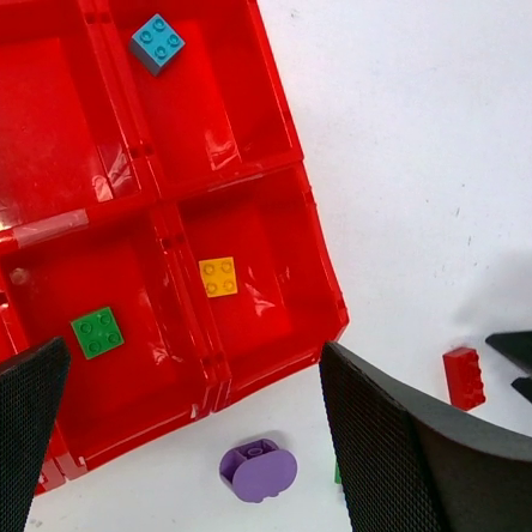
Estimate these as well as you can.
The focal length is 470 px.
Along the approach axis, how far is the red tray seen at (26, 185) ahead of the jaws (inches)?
8.1
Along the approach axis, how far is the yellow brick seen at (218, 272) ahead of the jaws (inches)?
7.1
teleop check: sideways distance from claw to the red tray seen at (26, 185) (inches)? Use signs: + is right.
-5.4
